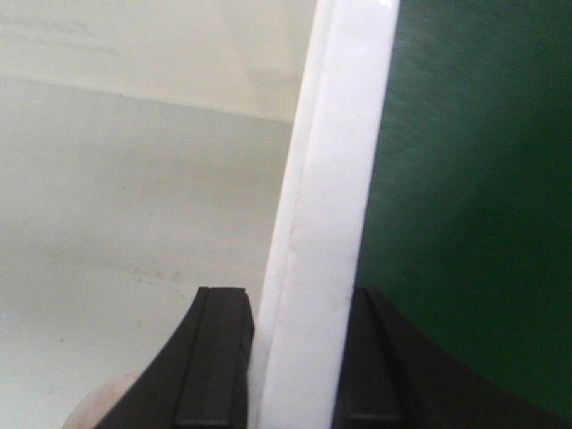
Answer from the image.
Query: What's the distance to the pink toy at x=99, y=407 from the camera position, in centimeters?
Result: 28.7
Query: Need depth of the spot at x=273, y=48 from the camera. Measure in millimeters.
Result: 200
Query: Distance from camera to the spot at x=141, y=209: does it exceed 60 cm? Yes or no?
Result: no
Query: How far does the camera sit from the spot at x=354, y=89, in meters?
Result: 0.100
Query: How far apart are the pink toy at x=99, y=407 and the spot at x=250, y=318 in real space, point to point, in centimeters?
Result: 23.7
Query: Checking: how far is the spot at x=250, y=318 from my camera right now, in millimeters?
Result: 104
